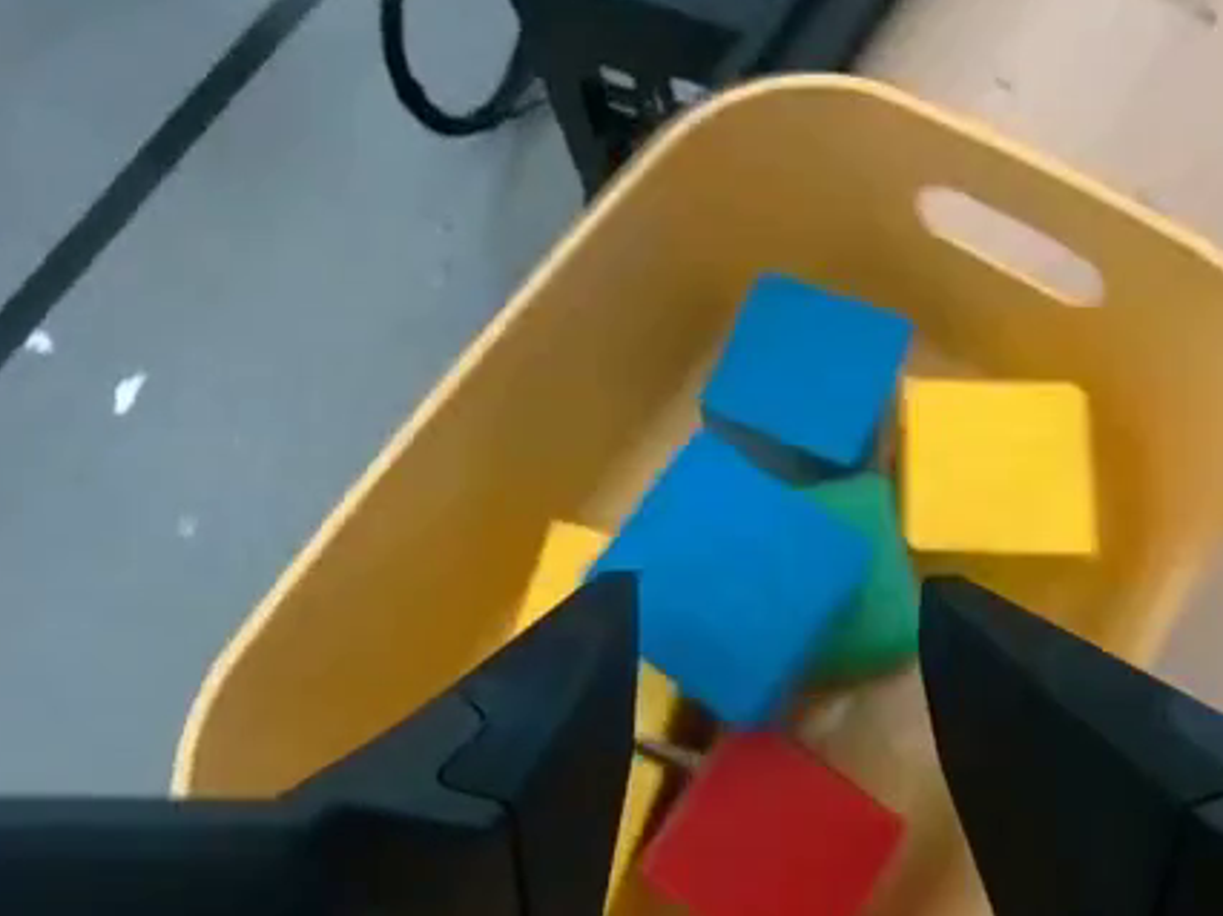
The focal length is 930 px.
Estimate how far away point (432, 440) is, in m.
0.132
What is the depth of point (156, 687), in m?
1.030
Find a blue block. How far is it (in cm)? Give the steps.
Position in the image: (750, 567)
Edges: (630, 518), (819, 644)
Size in the image = √((819 - 630)² + (644 - 518)²) = 227 px
Actual size ≈ 2.9 cm
Depth = focal length · actual size / size in the image = 930 · 2.9 / 227 = 11.9 cm
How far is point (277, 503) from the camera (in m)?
1.086
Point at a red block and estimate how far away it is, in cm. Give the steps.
Position in the image: (767, 857)
Edges: (682, 798), (858, 906)
Size in the image = √((858 - 682)² + (906 - 798)²) = 206 px
Actual size ≈ 2.8 cm
Depth = focal length · actual size / size in the image = 930 · 2.8 / 206 = 12.6 cm
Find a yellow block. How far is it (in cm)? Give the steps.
Position in the image: (997, 495)
Edges: (900, 466), (1089, 466)
Size in the image = 1089 - 900 = 189 px
Actual size ≈ 2.9 cm
Depth = focal length · actual size / size in the image = 930 · 2.9 / 189 = 14.3 cm
